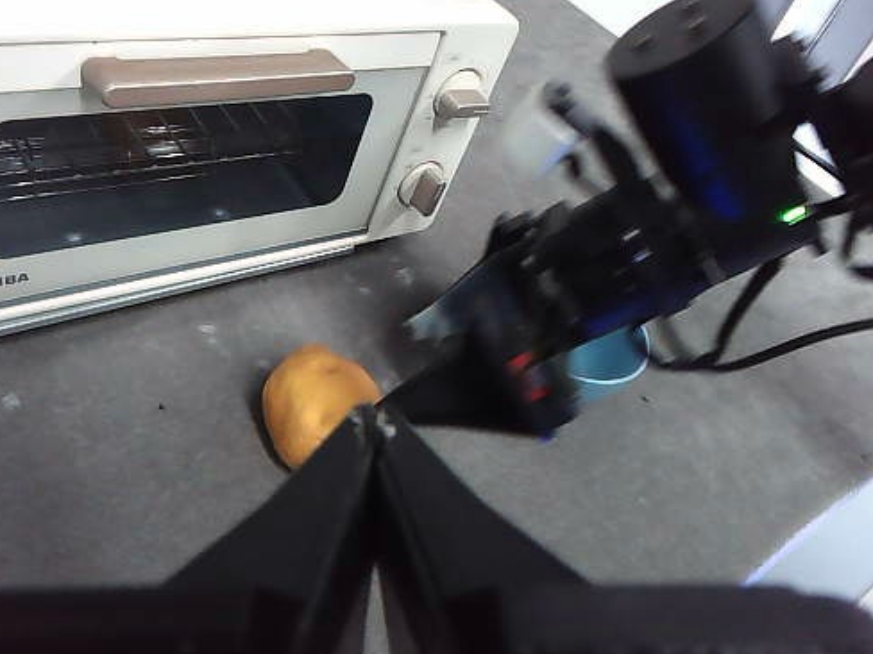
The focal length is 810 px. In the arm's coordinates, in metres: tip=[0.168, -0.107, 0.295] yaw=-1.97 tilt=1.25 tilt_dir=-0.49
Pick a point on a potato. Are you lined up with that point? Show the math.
Potato: pixel (317, 402)
Spot straight below the gripper: below the image
Error right in the image ≈ 0.034 m
Error up in the image ≈ 0.218 m
Image right, in the arm's axes = (cos(yaw), sin(yaw)) = (cos(-1.97), sin(-1.97)) = (-0.389, -0.921)
Image up, in the arm's axes = (-sin(yaw), cos(yaw)) = (0.921, -0.389)
Move = error right × image right + error up × image up = 0.034 × (-0.389, -0.921) + 0.218 × (0.921, -0.389) = (0.188, -0.116) m
New position = tip + move = (0.168, -0.107) + (0.188, -0.116) = (0.356, -0.223) m
Distance to move = √(0.188² + (-0.116)²) = 0.221 m
Lined up (within 0.02 m)? 0.221 ≥ 0.02, so no
